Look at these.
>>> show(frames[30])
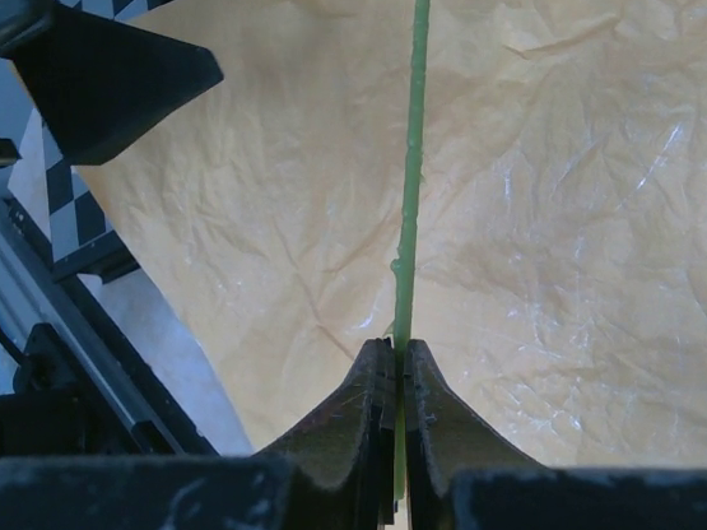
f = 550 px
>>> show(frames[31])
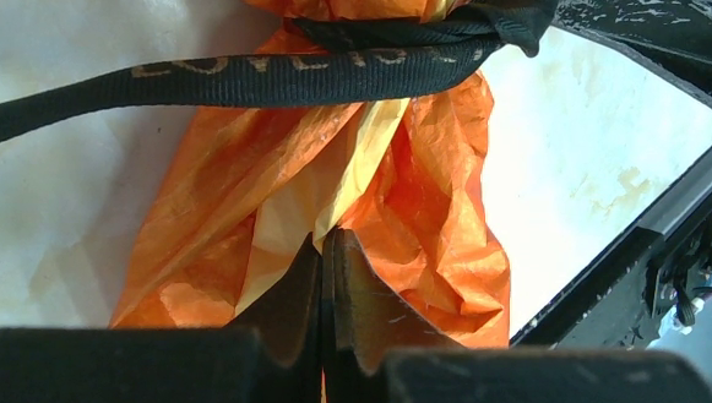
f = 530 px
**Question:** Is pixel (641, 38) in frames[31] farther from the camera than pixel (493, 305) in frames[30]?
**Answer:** no

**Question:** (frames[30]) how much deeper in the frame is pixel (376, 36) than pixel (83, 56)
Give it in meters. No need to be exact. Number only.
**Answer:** 0.06

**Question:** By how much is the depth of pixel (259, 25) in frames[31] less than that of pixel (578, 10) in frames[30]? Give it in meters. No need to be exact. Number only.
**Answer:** 0.09

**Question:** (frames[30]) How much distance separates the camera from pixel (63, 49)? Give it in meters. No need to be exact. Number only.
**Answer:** 0.23

